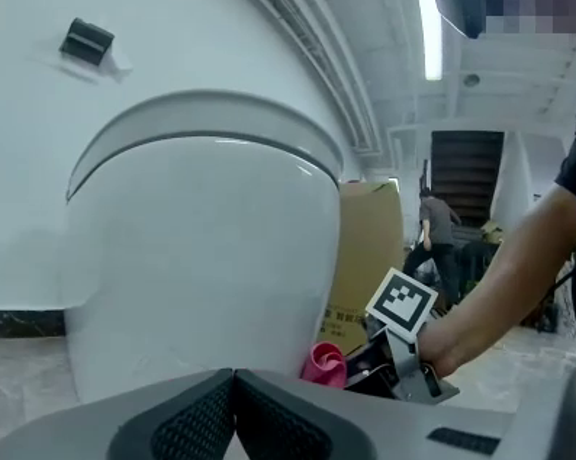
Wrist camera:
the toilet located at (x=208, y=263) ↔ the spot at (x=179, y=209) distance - 5 cm
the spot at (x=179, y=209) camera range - 16 cm
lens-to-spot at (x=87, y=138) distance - 54 cm
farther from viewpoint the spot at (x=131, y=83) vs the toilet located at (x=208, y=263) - the spot at (x=131, y=83)
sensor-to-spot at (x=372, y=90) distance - 287 cm
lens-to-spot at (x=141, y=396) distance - 6 cm
